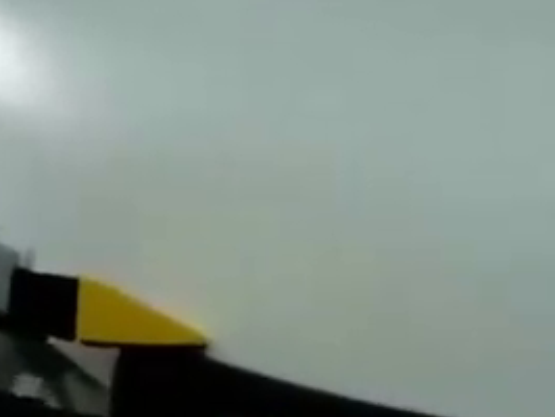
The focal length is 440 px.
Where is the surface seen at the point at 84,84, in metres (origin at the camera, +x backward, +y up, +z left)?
(-0.247, 0.078, 0.119)

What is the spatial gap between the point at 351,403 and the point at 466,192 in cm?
7.4

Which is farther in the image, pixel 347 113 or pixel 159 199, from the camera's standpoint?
pixel 159 199

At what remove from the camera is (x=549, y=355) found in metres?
0.107

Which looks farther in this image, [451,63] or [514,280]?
[451,63]

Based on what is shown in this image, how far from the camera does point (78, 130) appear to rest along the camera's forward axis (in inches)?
9.24

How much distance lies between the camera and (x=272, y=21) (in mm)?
190

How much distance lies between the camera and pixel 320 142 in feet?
0.530

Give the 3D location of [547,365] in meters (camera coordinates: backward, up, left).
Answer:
(-0.106, -0.046, -0.080)

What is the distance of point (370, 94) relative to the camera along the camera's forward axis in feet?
0.517

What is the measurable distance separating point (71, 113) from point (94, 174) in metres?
0.057

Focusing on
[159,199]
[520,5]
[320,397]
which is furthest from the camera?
[159,199]

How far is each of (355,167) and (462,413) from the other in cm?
8.9

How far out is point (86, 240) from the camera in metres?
0.204

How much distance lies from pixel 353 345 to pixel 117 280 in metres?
0.110

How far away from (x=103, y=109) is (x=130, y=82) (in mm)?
22

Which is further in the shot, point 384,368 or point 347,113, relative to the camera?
point 347,113

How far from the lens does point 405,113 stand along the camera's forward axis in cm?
14.9

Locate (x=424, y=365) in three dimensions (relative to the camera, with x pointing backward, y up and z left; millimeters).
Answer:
(-124, -48, -46)

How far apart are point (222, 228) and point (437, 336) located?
0.090m

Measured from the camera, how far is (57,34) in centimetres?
29.0

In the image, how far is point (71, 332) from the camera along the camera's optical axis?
0.123m

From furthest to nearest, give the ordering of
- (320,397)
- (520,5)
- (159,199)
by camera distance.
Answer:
(159,199) → (520,5) → (320,397)
